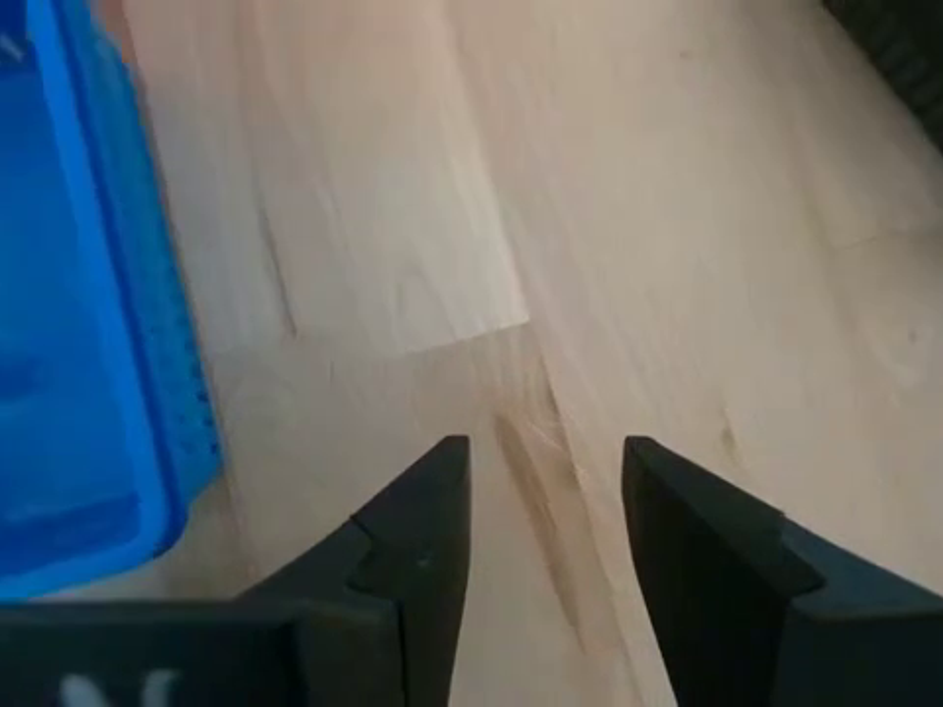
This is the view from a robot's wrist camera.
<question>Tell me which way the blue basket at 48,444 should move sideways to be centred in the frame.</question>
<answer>Right</answer>
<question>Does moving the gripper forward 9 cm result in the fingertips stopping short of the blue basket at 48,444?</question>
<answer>No</answer>
